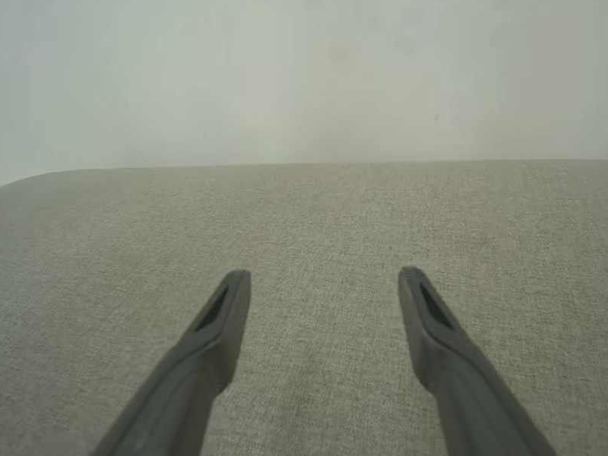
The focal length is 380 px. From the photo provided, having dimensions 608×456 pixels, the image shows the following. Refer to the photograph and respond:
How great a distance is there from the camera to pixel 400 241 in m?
0.22

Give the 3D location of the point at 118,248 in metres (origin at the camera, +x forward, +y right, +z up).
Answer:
(0.269, -0.129, -0.014)

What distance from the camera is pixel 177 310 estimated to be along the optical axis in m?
0.20

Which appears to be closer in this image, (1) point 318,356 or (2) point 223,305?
(2) point 223,305

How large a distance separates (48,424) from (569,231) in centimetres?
27.5

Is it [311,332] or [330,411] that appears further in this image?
[311,332]

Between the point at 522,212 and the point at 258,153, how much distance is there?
1.361 feet

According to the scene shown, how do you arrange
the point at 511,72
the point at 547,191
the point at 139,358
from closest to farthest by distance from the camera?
the point at 139,358, the point at 547,191, the point at 511,72

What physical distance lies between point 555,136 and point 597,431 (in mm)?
398

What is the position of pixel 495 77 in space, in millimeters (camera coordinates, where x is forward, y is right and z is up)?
(405, 214, 169)

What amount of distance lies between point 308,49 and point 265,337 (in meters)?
0.40

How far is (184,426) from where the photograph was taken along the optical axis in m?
0.07

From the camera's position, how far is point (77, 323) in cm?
20.9

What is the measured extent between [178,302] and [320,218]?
10.4cm

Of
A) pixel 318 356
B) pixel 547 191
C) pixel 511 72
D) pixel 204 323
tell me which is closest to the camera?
pixel 204 323

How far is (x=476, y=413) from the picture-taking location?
6.1 centimetres

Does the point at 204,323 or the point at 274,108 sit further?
the point at 274,108

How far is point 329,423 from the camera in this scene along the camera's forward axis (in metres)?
0.14

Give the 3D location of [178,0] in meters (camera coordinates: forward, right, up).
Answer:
(0.492, -0.160, 0.290)

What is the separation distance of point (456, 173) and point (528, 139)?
201 mm

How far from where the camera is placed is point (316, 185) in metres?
0.31

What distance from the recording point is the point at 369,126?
1.606ft

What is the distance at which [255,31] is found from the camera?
1.564 feet
